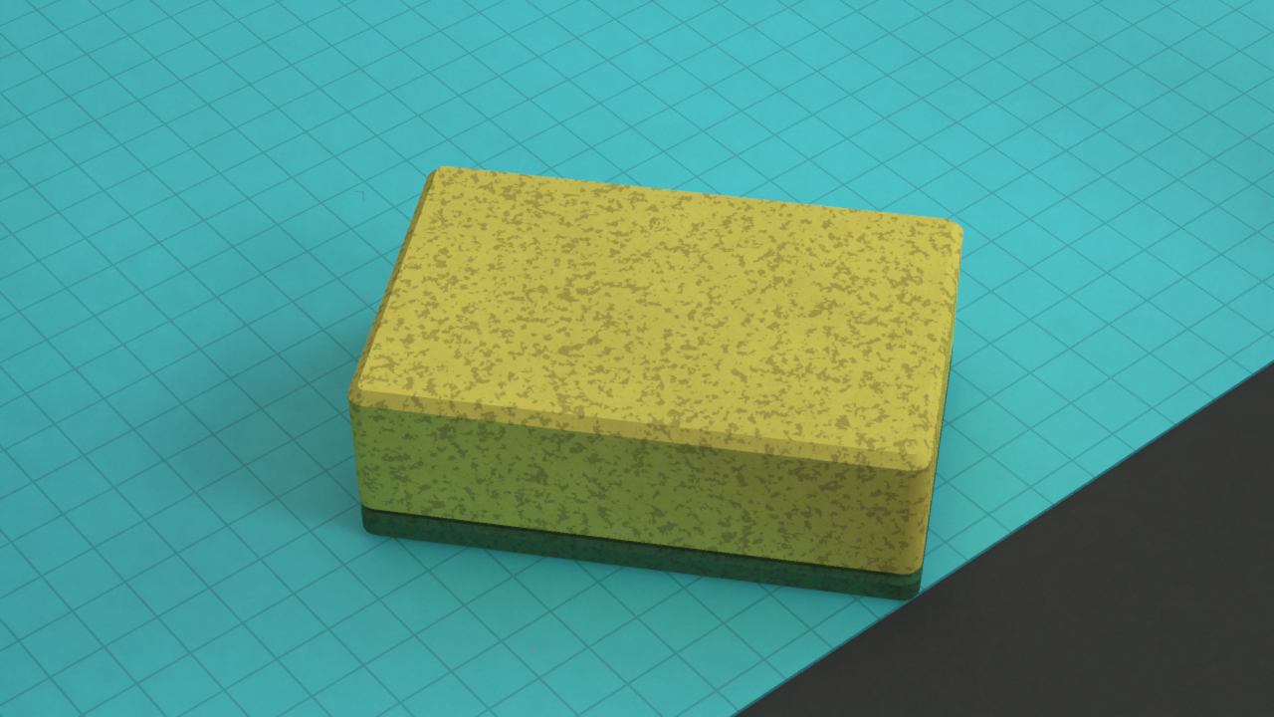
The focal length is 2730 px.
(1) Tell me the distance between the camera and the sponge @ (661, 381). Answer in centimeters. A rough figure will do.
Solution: 48 centimetres.
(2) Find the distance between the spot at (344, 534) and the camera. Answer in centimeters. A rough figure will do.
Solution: 50 centimetres.
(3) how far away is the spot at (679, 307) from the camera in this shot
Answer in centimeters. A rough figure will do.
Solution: 49 centimetres.
